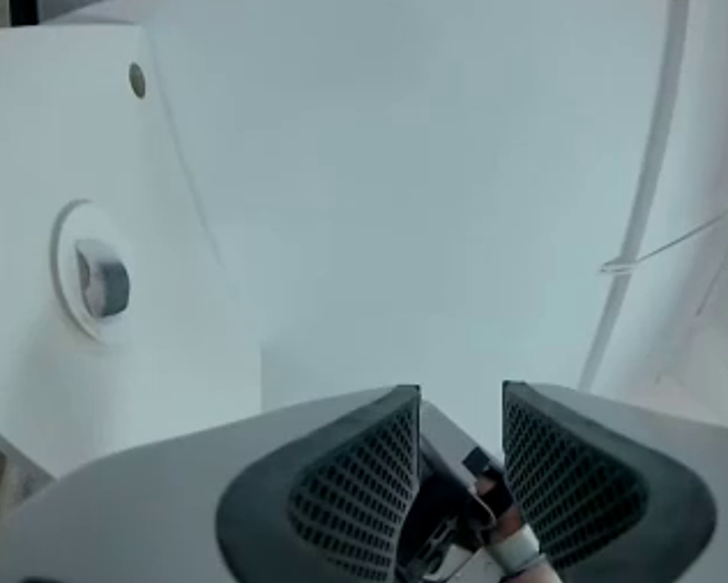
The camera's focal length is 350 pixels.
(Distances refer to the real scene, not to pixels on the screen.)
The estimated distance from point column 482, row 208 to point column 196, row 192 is 74 cm.
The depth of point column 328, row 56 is 63 cm.
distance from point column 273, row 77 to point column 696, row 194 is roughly 174 cm
